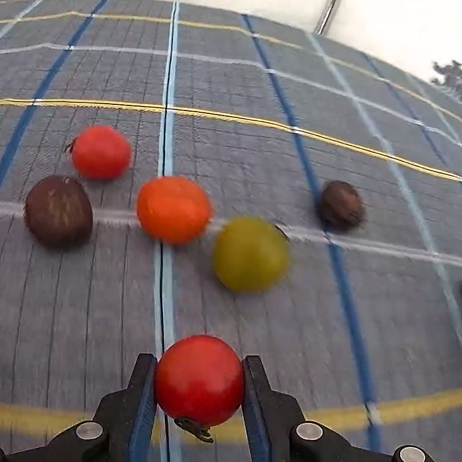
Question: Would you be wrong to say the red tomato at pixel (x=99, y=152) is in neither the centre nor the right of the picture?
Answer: No.

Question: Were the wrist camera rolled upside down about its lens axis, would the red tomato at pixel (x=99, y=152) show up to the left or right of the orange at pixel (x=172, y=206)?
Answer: Right.

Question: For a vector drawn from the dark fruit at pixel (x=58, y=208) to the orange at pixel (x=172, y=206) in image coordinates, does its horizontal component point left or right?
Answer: Right.

